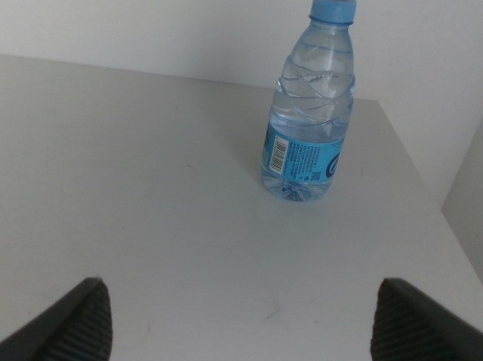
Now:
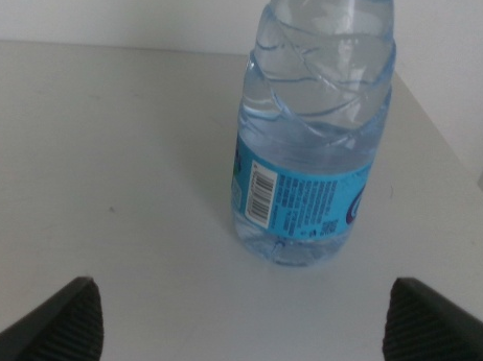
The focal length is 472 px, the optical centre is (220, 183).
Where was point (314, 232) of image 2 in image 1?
[307, 177]
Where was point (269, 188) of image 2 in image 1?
[283, 150]
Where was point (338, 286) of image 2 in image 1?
[320, 214]
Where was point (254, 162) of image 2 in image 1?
[276, 135]
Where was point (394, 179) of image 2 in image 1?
[365, 168]
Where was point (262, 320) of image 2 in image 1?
[275, 223]
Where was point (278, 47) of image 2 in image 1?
[293, 79]
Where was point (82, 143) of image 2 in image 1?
[169, 131]
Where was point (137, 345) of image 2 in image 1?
[208, 225]
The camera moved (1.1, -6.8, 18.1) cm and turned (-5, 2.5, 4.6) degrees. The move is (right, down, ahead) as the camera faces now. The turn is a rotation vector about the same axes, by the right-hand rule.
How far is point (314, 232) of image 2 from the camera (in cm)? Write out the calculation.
Same point in image 1: (307, 177)
Lens distortion: small
Without the rotation = (307, 177) rotated by (5, -2.5, -4.6) degrees = (284, 130)
Parallax in y = 130 − 232 = -102 px
Pixels from centre = 130 − 183 = -53 px
Depth = (focal length × move down − pixels from centre × move ahead) ÷ parallax = (472 × (-6.8) − (-53) × 18.1) ÷ (-102) = (-3209.6 − (-959.3)) ÷ (-102) = -2250.3 ÷ (-102) = 22.1 cm
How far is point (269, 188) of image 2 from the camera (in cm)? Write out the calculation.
Same point in image 1: (283, 150)
Lens distortion: small
Without the rotation = (283, 150) rotated by (5, -2.5, -4.6) degrees = (258, 104)
Parallax in y = 104 − 188 = -84 px
Pixels from centre = 104 − 183 = -79 px
Depth = (focal length × move down − pixels from centre × move ahead) ÷ parallax = (472 × (-6.8) − (-79) × 18.1) ÷ (-84) = (-3209.6 − (-1429.9)) ÷ (-84) = -1779.7 ÷ (-84) = 21.2 cm
